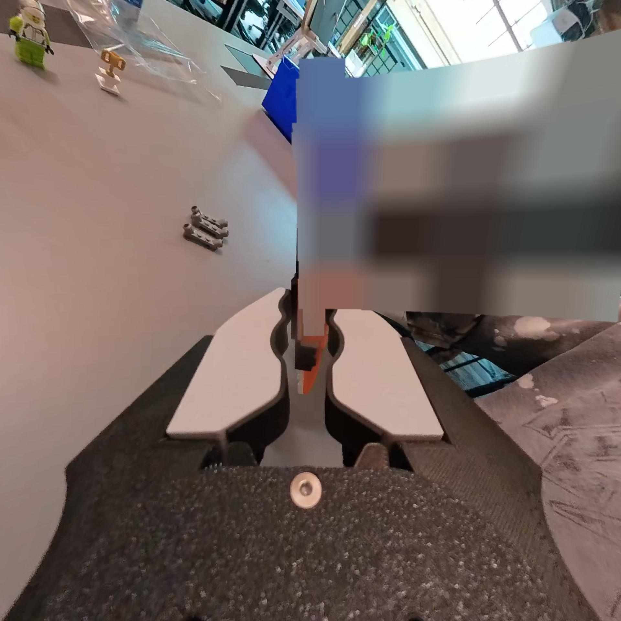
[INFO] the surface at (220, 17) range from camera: 115 inches
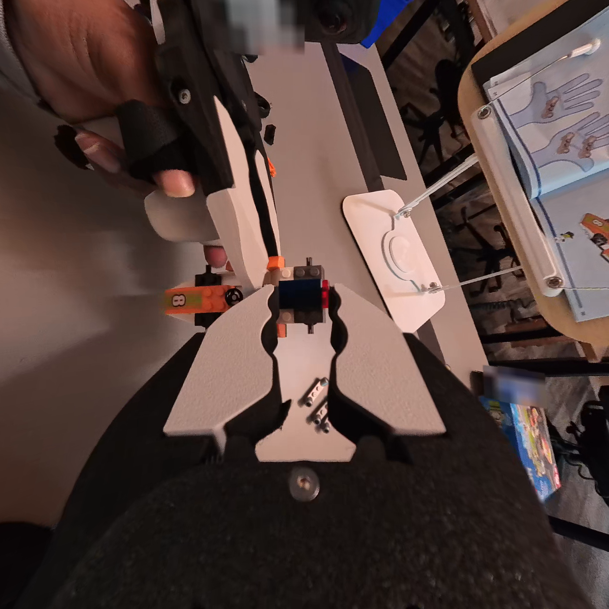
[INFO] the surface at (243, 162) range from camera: 5 inches
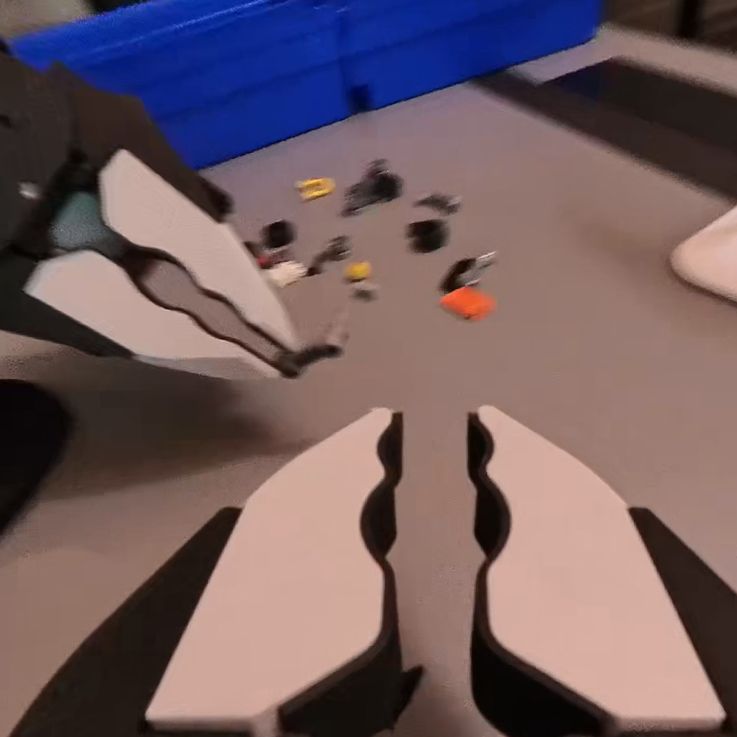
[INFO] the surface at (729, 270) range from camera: 11 inches
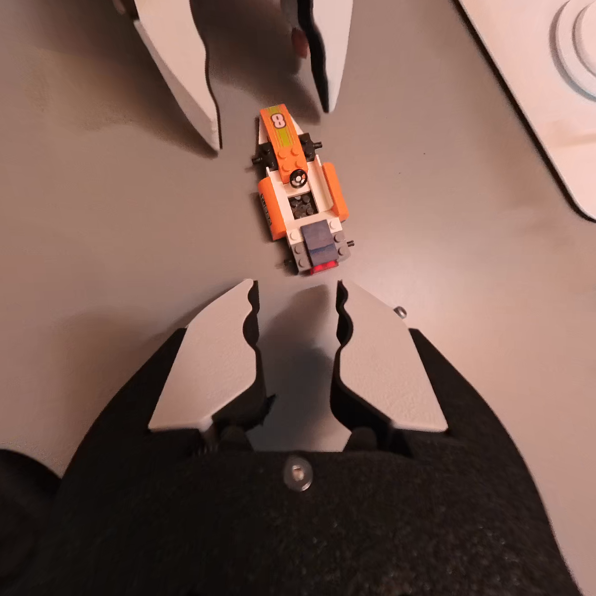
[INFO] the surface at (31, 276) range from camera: 6 inches
